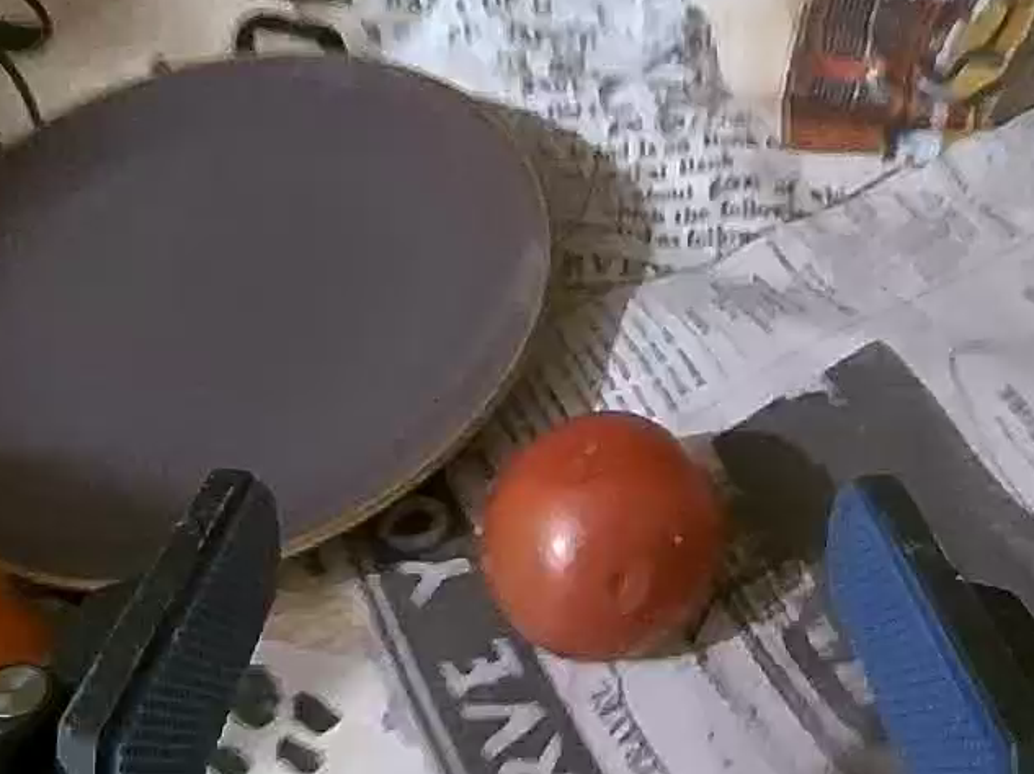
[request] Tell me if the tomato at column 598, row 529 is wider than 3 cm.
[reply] Yep
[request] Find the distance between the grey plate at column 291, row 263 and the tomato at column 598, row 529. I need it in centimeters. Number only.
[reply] 13.4
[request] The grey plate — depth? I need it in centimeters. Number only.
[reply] 27.7
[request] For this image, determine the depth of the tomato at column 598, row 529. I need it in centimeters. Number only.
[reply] 18.2
